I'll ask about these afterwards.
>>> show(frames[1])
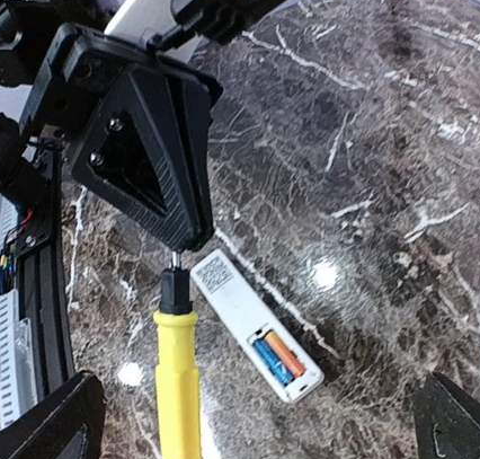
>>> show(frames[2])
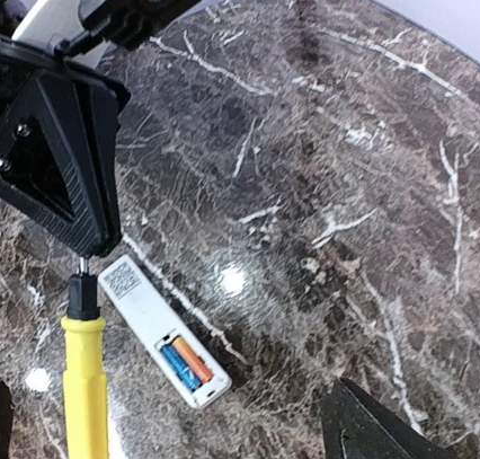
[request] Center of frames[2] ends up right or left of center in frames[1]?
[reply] right
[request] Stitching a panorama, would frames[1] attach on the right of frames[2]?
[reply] no
